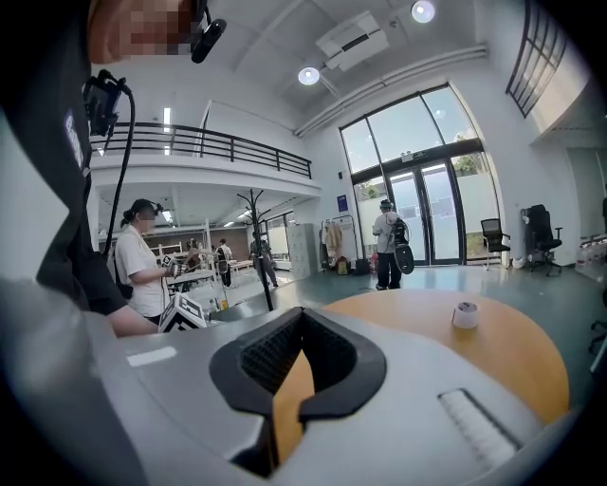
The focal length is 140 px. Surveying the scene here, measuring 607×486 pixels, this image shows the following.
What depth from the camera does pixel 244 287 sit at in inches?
158.39

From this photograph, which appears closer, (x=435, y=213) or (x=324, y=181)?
(x=435, y=213)

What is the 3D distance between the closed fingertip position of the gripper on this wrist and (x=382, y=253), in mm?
2537

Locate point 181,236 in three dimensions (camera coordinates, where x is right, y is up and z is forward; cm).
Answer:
(-475.9, 9.6, 461.1)

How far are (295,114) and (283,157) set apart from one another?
2042 millimetres

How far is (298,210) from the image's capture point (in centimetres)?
496.0

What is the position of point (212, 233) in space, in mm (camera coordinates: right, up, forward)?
(-3600, 210, 5134)

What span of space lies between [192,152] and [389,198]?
14.893ft

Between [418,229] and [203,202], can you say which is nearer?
[418,229]

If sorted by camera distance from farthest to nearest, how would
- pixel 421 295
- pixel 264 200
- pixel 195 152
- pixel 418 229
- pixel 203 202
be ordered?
pixel 264 200 > pixel 203 202 > pixel 418 229 > pixel 195 152 > pixel 421 295

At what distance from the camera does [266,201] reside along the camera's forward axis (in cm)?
455.2

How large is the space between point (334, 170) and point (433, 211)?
2746 millimetres

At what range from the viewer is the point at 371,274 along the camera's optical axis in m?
3.138

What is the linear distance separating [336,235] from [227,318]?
306.0 cm

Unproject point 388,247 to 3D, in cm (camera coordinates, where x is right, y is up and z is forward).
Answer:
(137.7, -13.1, 216.3)

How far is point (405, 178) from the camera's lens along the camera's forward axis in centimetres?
286.9

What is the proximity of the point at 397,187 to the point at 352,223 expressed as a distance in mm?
1446

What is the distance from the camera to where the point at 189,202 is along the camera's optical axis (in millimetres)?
3095

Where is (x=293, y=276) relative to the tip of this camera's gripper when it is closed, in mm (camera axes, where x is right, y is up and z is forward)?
(-347, -1189, 4576)

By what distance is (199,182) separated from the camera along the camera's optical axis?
2076 mm

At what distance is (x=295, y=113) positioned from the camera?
400.7cm

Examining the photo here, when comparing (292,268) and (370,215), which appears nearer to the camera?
(370,215)

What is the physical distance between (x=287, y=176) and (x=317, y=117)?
2.075 m

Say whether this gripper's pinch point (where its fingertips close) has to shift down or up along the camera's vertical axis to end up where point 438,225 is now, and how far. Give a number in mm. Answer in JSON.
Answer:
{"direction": "up", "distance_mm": 358}

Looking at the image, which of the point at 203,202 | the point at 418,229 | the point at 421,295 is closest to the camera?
the point at 421,295

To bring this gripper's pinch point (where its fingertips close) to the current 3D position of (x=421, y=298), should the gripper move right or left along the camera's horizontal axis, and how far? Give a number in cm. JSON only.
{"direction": "right", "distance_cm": 59.2}

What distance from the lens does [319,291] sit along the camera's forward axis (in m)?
2.799
